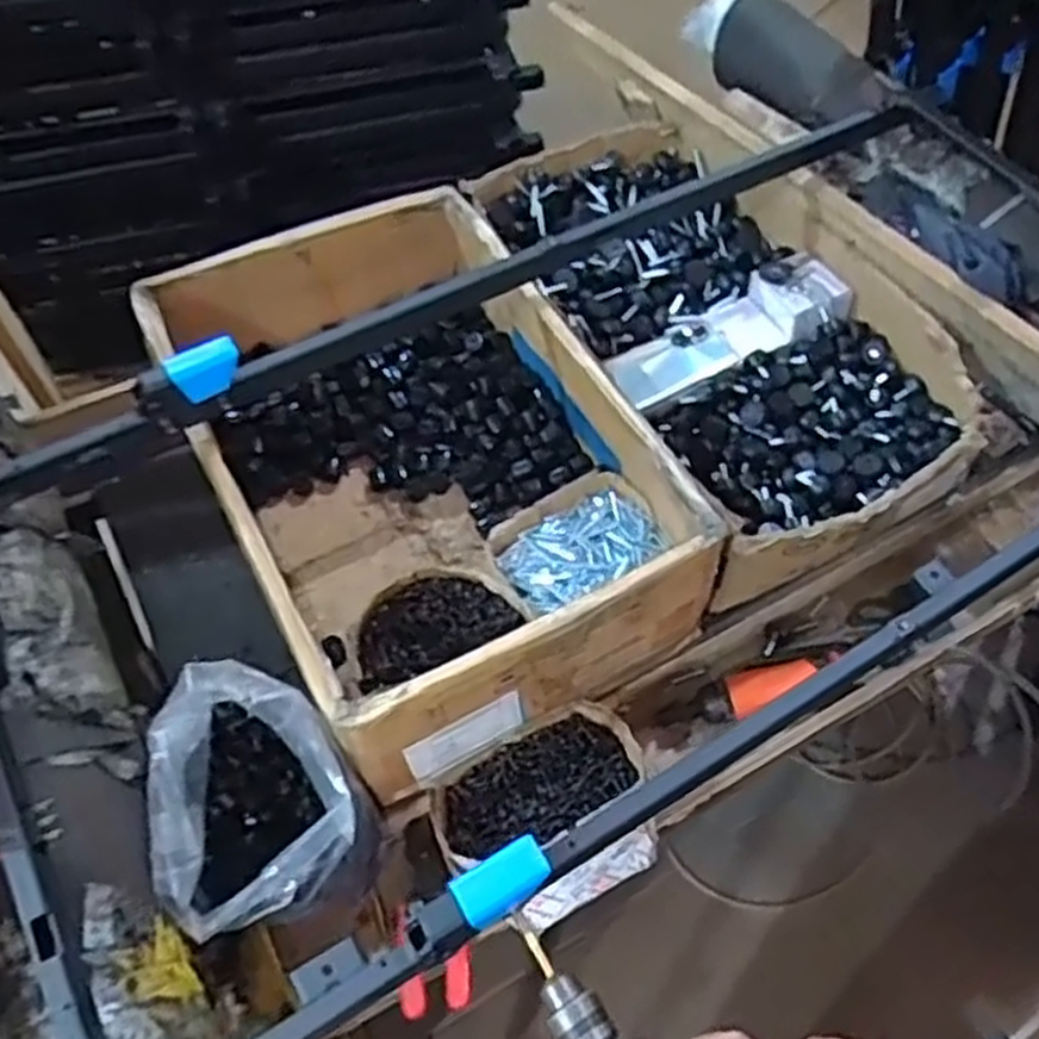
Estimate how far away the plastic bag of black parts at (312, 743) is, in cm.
73.4
